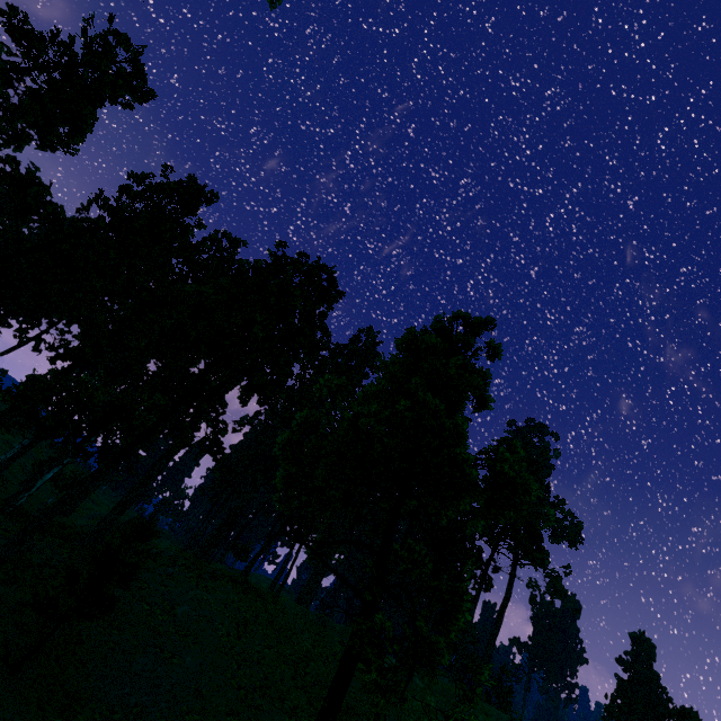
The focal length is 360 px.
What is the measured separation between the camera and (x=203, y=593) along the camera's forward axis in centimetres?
2425

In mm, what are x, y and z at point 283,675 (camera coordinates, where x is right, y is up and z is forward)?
(-5024, -20498, 23469)

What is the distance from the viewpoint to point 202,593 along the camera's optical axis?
24.2 meters

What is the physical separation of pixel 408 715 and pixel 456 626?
2701 centimetres

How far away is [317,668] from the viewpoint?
26.5 metres

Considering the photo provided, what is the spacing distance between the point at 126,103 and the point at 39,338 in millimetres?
32357

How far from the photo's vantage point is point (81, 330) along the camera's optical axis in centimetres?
3278

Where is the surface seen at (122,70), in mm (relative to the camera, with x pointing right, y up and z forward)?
(-21728, 26454, 32875)

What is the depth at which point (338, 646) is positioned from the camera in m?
30.2

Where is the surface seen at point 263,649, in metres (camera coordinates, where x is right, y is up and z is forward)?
(-6.42, -19.05, 23.77)

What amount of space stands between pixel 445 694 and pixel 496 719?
4848 millimetres

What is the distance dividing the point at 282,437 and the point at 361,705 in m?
25.7

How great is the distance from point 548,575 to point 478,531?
69.6m

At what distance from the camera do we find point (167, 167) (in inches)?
1298

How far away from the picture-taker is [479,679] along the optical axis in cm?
737

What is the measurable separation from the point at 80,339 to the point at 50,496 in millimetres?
33440

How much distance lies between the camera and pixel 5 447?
54094mm

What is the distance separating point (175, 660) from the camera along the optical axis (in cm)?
1891
